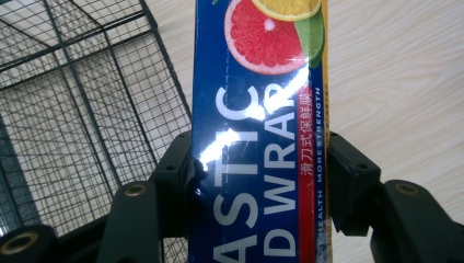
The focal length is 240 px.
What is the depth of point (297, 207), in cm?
7.6
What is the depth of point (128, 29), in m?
0.343
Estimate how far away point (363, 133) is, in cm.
34.3
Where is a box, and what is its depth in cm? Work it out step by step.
Position in the image: (259, 221)
Opposite edges: (193, 131), (327, 131)
Span in the image = 327 − 193 = 134 px
Real span ≈ 4.6 cm
Depth = focal length × real span ÷ span in the image = 240 × 4.6 ÷ 134 = 8.2 cm
